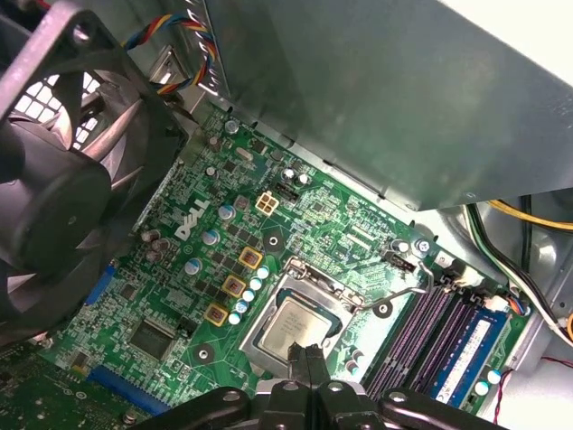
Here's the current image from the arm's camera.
Q: From where the camera sits, does the spot at pixel (25,190) lie nearer than the green motherboard at (295,216)? Answer in JSON.
A: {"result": true}
Q: Estimate the camera's range to the black case fan at (60,179). Use mm. Answer in JSON.
A: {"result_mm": 96}
Q: From this vantage point, how far off is the cpu at (287,330)? Use mm. Answer in JSON.
A: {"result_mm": 199}
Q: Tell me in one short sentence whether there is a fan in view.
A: Yes, there is a black fan on the left.
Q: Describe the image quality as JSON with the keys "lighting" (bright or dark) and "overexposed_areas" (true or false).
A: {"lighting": "bright", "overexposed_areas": true}
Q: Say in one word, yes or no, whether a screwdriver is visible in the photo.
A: No
